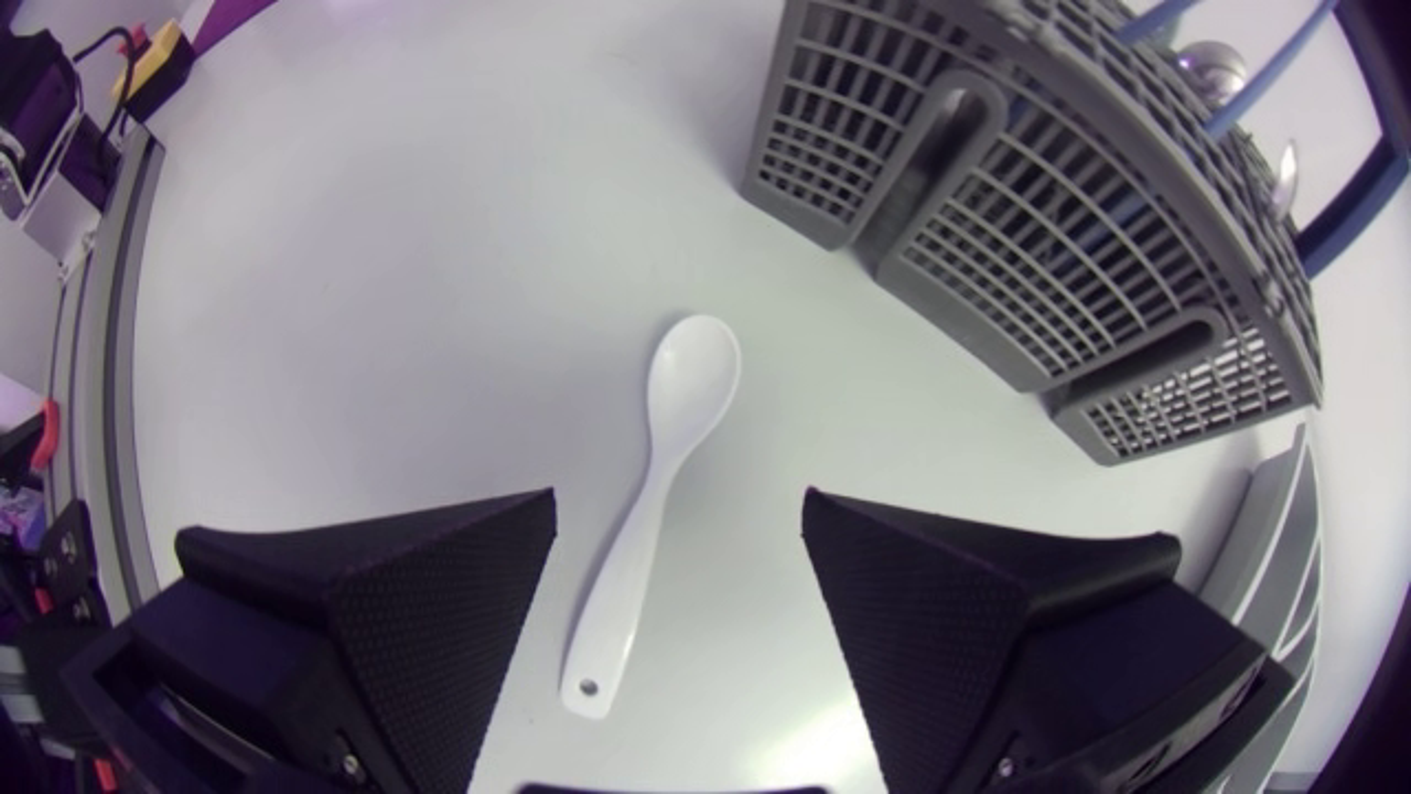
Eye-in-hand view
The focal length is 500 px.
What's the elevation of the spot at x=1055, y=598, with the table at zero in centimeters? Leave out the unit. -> 11.5
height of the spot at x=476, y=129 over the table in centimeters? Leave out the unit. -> 0.0
